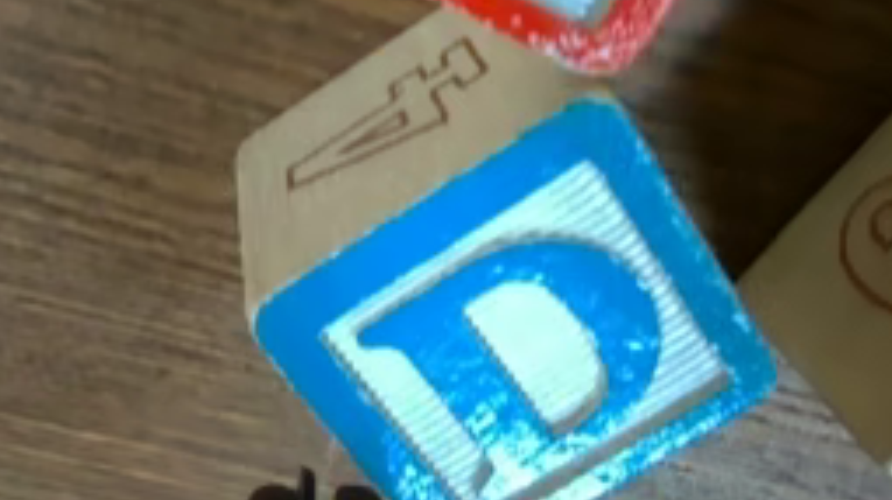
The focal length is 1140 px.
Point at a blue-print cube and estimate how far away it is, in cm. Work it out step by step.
Position in the image: (505, 330)
Endpoints: (298, 391), (659, 169)
Span in the image = sqrt((659 - 298)^2 + (391 - 169)^2) = 424 px
Physical span: about 3.0 cm
Depth = focal length * physical span / span in the image = 1140 * 3.0 / 424 = 8.1 cm
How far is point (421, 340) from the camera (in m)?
0.08
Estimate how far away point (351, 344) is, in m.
0.08
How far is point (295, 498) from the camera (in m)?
0.09
